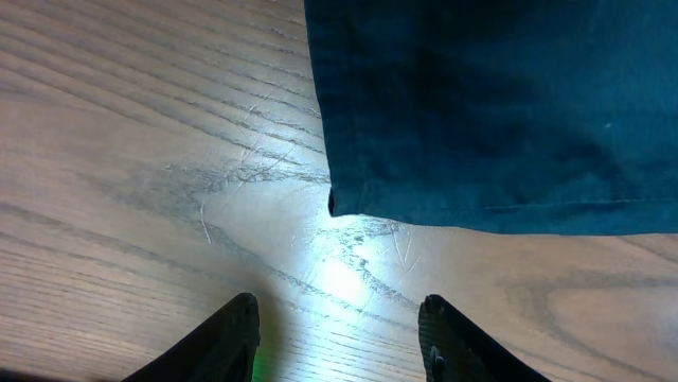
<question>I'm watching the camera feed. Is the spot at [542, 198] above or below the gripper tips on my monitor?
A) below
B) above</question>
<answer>B) above</answer>
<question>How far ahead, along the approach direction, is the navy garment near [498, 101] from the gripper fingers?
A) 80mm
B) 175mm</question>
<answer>A) 80mm</answer>
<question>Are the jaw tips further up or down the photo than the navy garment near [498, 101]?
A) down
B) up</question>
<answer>A) down</answer>
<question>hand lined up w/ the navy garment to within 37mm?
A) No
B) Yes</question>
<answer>A) No</answer>
